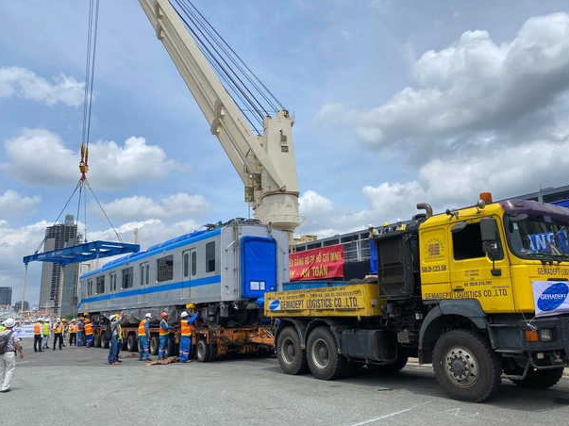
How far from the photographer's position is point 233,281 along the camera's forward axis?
14.1 metres

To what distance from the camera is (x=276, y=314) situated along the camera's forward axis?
11424mm

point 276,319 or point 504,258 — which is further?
point 276,319

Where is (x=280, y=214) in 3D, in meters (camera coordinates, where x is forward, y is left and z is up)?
(26.77, 0.21, -0.08)

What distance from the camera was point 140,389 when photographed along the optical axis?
9.27m

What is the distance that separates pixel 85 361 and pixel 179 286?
13.5 feet

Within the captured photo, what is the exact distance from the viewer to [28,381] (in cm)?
1117

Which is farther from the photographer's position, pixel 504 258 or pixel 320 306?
pixel 320 306

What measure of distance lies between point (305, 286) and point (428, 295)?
3.96 metres

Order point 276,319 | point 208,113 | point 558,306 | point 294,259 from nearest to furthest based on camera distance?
point 558,306 < point 276,319 < point 294,259 < point 208,113

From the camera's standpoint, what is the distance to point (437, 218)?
316 inches

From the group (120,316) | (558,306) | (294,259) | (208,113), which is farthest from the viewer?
(208,113)

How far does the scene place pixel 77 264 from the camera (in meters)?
36.5

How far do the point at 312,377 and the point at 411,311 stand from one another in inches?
118

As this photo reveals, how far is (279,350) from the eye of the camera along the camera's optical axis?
36.9 feet

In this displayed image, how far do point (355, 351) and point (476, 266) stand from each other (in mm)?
3119

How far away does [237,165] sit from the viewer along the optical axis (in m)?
29.8

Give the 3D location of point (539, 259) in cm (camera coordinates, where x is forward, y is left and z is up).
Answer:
(679, -360, -66)

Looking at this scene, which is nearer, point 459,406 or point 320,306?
point 459,406

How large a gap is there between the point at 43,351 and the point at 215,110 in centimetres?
1539

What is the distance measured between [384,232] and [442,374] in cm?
282

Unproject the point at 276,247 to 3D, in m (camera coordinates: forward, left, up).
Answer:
(15.47, 0.24, -1.11)

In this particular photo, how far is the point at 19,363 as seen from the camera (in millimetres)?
16359
